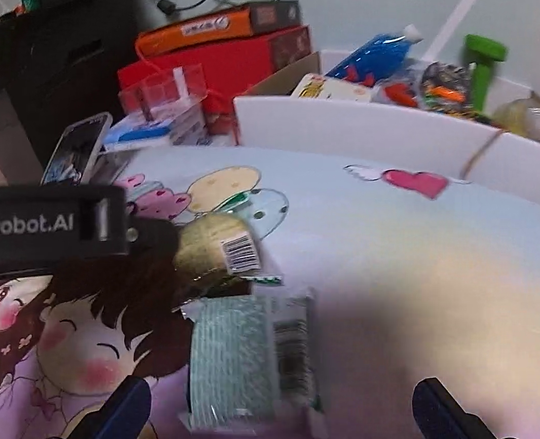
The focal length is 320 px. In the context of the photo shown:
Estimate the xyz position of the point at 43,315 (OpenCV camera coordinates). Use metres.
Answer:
(-0.165, 0.059, 0.178)

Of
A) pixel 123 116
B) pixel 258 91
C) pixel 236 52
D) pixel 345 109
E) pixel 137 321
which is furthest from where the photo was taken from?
pixel 123 116

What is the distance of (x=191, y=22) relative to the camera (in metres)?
0.432

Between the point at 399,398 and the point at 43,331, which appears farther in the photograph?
the point at 43,331

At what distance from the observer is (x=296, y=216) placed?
0.716 feet

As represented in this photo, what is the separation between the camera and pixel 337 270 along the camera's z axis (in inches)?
6.97

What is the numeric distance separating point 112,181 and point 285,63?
1.029ft

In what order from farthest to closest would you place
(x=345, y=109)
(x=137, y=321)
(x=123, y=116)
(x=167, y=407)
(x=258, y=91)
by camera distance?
(x=123, y=116), (x=258, y=91), (x=345, y=109), (x=137, y=321), (x=167, y=407)

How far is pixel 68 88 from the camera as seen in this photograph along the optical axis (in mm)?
453

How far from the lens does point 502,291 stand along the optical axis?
148mm

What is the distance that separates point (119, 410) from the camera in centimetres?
7.2

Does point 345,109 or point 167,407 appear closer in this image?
point 167,407

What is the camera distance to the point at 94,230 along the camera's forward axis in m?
0.073

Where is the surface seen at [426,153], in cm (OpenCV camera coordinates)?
(14.8, -6.9, 27.6)

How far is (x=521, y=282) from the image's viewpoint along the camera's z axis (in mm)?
150

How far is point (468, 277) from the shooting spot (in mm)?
159

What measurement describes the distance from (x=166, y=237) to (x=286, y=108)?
0.759 feet

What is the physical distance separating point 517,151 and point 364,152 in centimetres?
15.6

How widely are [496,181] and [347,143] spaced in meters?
0.155

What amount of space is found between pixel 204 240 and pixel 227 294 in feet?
0.120

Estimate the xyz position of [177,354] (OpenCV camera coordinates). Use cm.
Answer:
(-4.9, 6.8, 14.8)

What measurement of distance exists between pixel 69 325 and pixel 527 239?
326 mm

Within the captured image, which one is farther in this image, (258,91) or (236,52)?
(236,52)
